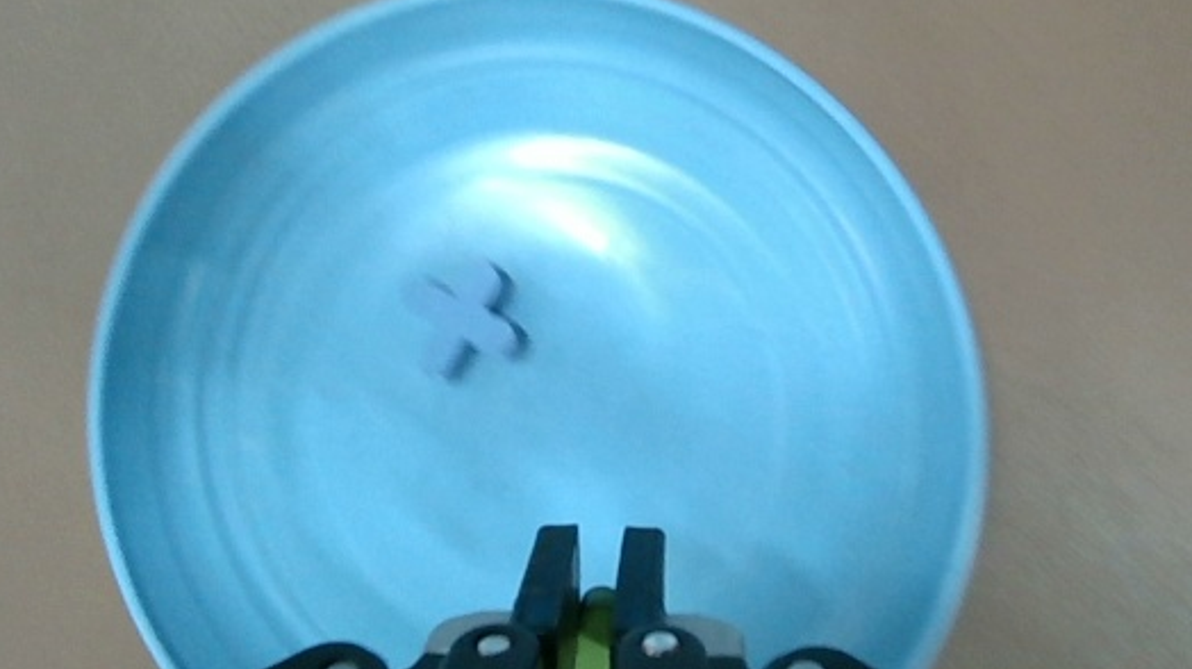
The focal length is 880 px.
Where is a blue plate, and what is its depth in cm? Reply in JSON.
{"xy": [526, 251], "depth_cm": 21.0}
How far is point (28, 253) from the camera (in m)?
0.226
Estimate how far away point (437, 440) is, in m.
0.214
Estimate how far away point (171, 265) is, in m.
0.200
